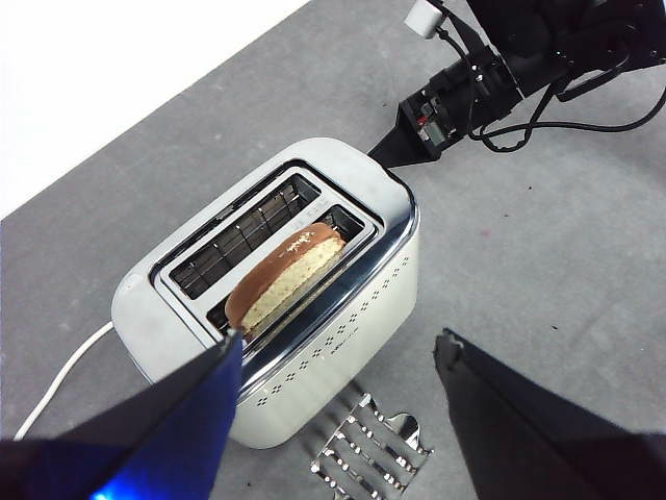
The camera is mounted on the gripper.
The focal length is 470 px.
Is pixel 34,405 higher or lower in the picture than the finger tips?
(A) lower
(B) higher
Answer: A
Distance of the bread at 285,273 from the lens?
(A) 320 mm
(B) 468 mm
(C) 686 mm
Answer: A
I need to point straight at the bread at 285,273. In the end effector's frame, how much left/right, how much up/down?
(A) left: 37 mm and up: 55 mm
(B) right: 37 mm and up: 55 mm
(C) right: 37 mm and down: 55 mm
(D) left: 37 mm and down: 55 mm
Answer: D
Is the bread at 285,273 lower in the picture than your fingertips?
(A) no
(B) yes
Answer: A
